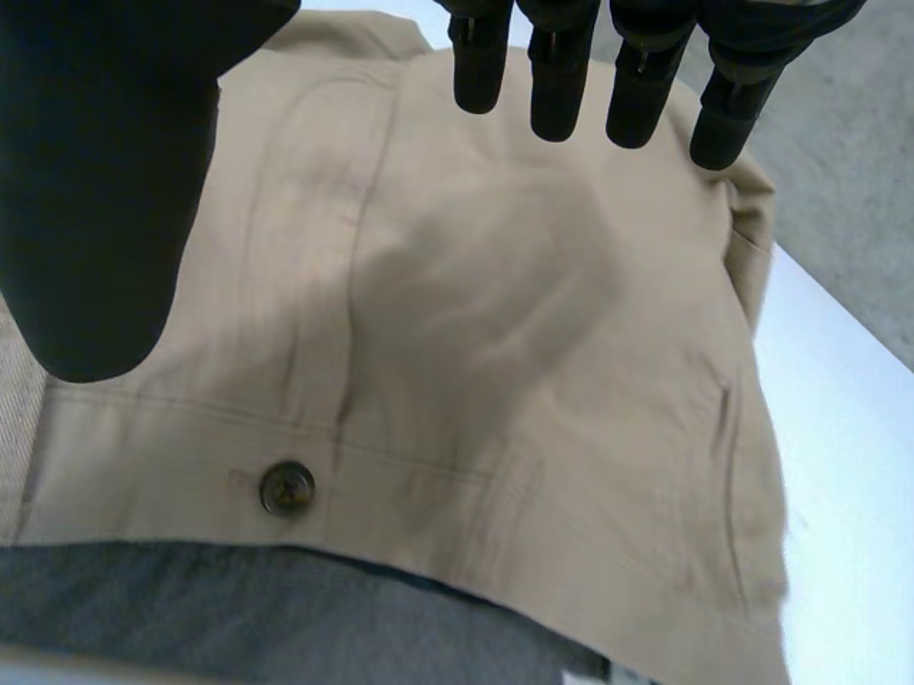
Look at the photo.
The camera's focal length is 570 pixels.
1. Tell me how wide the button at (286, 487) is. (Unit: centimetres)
1.7 cm
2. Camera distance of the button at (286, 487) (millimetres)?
179 mm
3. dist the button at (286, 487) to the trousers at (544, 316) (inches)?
5.0 in
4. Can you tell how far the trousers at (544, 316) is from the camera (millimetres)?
246 mm
